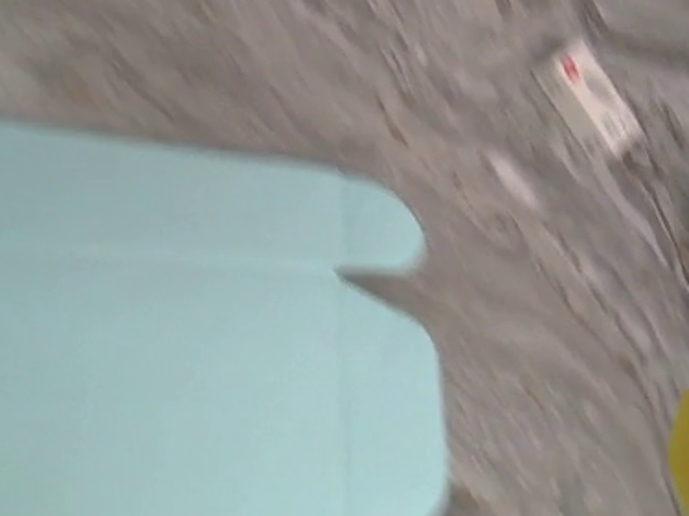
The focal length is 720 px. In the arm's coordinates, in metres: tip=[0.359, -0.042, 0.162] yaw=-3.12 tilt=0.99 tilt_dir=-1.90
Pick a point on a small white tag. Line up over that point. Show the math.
Small white tag: at (605, 125)
Spot straight below the gripper: (82, 471)
Offset right in the image ≈ 0.227 m
Offset up in the image ≈ 0.158 m
Image right, in the arm's axes = (cos(yaw), sin(yaw)) = (cos(-3.12), sin(-3.12)) = (-1.000, -0.022)
Image up, in the arm's axes = (-sin(yaw), cos(yaw)) = (0.022, -1.000)
Move = offset right × image right + offset up × image up = 0.227 × (-1.000, -0.022) + 0.158 × (0.022, -1.000) = (-0.224, -0.163) m
Goal = tip + move = (0.359, -0.042) + (-0.224, -0.163) = (0.135, -0.205) m
Length of the move = √((-0.224)² + (-0.163)²) = 0.277 m
Lined up before the move (within 0.02 m)? 0.277 ≥ 0.02, so no
